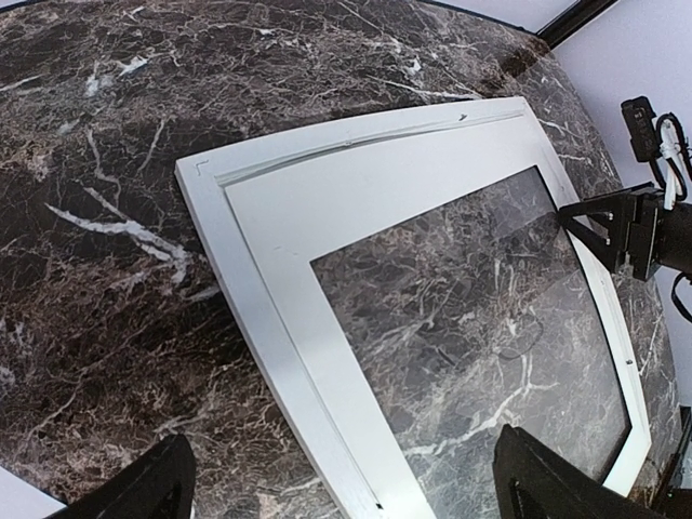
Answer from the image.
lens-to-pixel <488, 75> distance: 33.1 cm
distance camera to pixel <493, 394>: 22.4 cm
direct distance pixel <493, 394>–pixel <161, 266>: 21.6 cm
